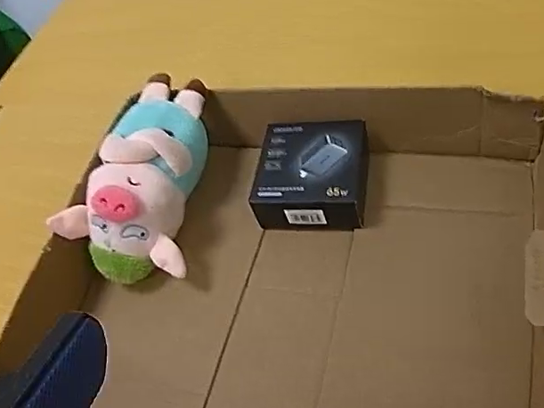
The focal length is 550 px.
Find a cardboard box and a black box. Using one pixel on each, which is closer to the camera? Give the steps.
Cardboard box: at (385, 356), depth ≈ 42.0 cm
Black box: at (312, 175), depth ≈ 49.7 cm
Depths: 42.0 < 49.7
Answer: cardboard box
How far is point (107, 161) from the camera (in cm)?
48.0
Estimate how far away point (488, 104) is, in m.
0.49
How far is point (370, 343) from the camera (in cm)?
43.0
